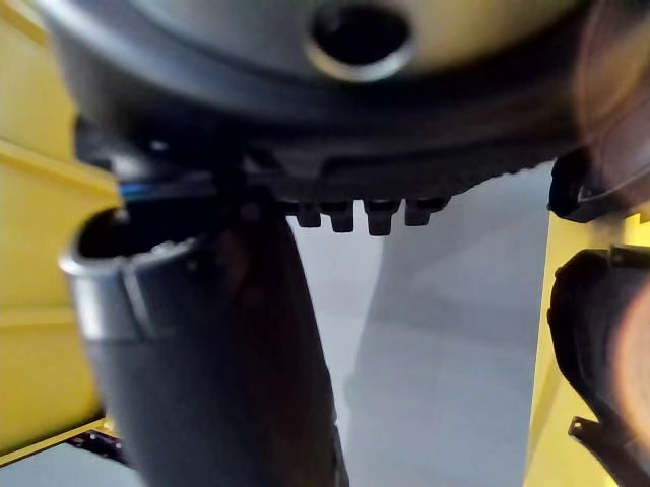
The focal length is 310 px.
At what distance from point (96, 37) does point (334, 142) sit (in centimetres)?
4.0

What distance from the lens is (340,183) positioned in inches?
2.68

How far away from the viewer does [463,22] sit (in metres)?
0.044

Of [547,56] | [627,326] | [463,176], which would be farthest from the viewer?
[627,326]

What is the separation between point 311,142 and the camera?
0.189ft

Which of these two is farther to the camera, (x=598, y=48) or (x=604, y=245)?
(x=604, y=245)

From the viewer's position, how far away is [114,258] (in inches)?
2.06

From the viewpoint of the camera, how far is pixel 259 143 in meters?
0.057

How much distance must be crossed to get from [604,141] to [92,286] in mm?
129

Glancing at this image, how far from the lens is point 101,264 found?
0.049 m

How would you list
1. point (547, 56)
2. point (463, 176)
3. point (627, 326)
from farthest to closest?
point (627, 326), point (463, 176), point (547, 56)

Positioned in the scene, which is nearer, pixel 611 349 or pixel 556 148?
pixel 556 148

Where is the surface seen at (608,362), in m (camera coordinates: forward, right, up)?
(0.091, 0.084, -0.034)

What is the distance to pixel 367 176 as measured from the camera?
2.59 inches

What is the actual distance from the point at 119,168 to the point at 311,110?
38 mm

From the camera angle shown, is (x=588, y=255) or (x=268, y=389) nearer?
(x=268, y=389)

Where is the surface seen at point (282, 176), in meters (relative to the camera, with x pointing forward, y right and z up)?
(0.064, -0.010, 0.015)

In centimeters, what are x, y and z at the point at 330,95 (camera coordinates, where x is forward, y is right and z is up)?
(5.1, 0.0, 2.5)

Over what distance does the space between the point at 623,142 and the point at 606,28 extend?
82 millimetres

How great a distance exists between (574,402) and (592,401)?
1.0 cm

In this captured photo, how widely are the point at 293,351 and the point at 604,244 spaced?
0.109 metres

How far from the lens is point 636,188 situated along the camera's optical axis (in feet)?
0.340

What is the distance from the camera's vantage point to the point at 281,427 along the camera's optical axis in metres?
0.065
